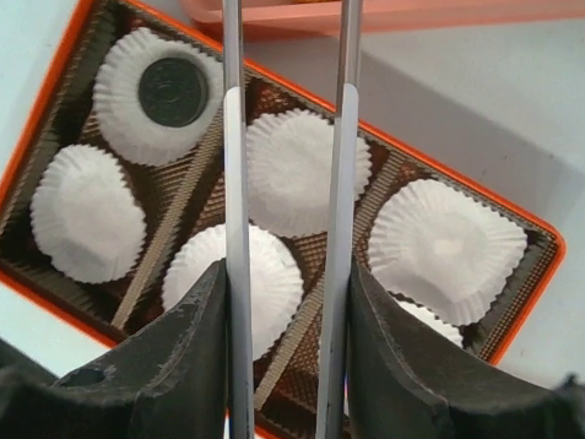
(1) How distant is point column 318, row 65 from point column 444, row 218? Use centimeters. A rough figure will do.
Solution: As the crow flies, point column 444, row 218 to point column 318, row 65 is 13 centimeters.
(2) Point column 53, row 364 to point column 578, row 28, how far? Use centimeters. A rough figure will do.
Solution: The 3D distance between point column 53, row 364 and point column 578, row 28 comes to 44 centimeters.
(3) 20 centimeters — is point column 497, row 312 closer than that to the camera? Yes or no?
Solution: no
